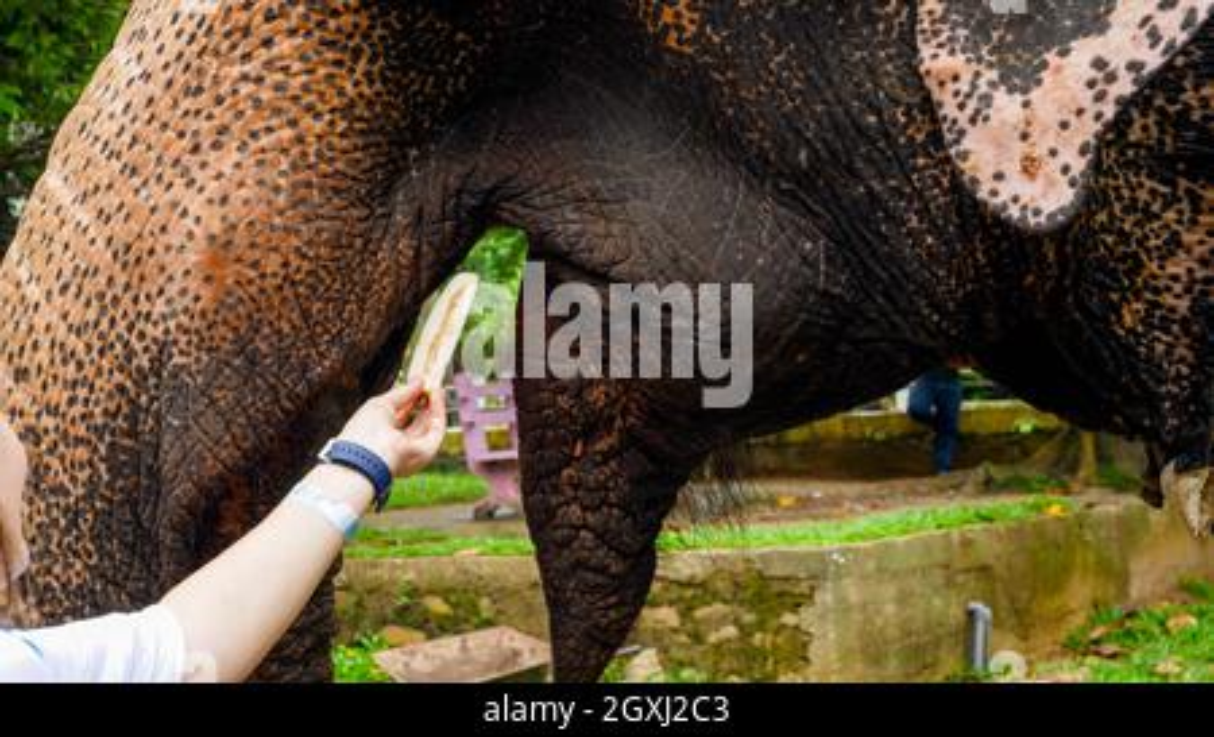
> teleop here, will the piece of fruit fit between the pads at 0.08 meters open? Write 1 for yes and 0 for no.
1
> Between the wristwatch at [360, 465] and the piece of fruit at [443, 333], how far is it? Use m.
Around 0.28 meters, point to point.
